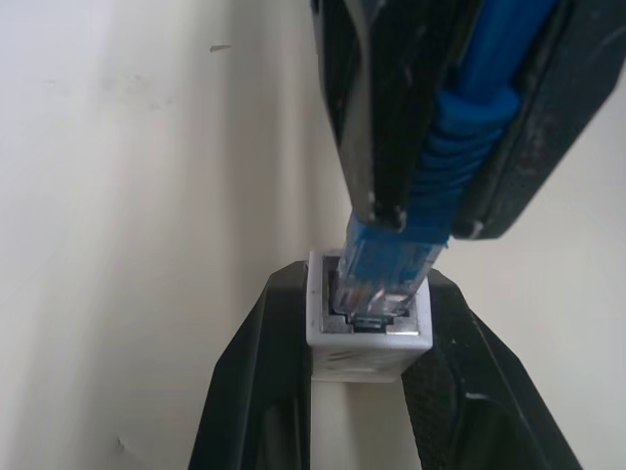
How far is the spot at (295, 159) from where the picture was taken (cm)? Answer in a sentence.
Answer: It's 11.7 cm away.
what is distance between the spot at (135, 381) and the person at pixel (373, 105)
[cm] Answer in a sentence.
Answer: I can't tell, because I don't see any person.
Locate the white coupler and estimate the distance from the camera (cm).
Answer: (368, 343), 6.7 cm
